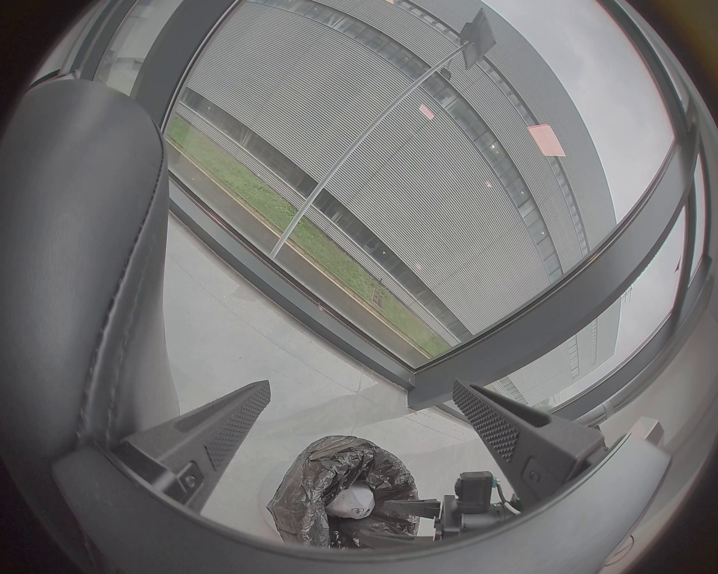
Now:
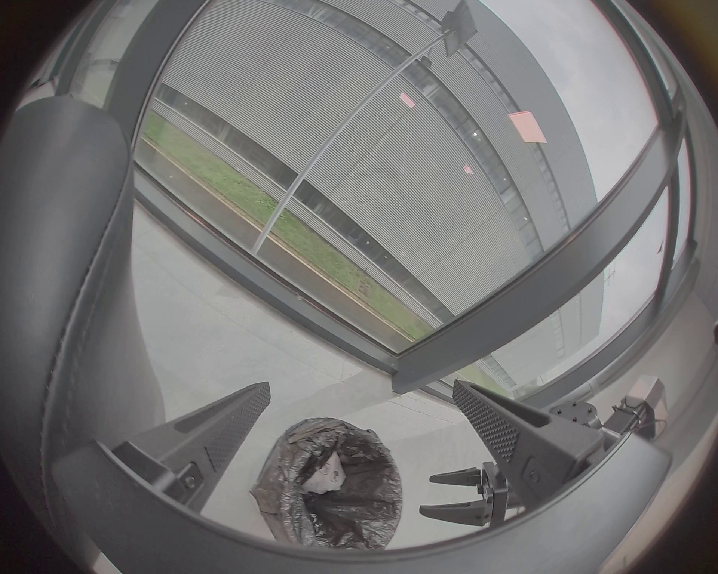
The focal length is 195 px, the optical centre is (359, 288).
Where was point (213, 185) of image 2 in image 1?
[232, 192]
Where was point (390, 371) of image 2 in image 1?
[406, 387]
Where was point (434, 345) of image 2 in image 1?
[448, 359]
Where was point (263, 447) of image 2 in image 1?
[272, 457]
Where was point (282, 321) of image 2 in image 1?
[296, 330]
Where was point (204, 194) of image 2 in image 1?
[222, 200]
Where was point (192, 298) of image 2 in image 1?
[206, 303]
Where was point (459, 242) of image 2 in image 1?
[476, 255]
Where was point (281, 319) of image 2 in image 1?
[295, 328]
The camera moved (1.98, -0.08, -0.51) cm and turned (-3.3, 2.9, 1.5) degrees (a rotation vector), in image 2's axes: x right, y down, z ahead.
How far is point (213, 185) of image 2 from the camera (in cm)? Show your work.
Same point in image 1: (232, 192)
Lens distortion: too large to triangulate
Estimated depth ≈ 45.9 cm
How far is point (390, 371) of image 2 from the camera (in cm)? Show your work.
Same point in image 1: (406, 387)
Lens distortion: too large to triangulate
Estimated depth ≈ 79.9 cm
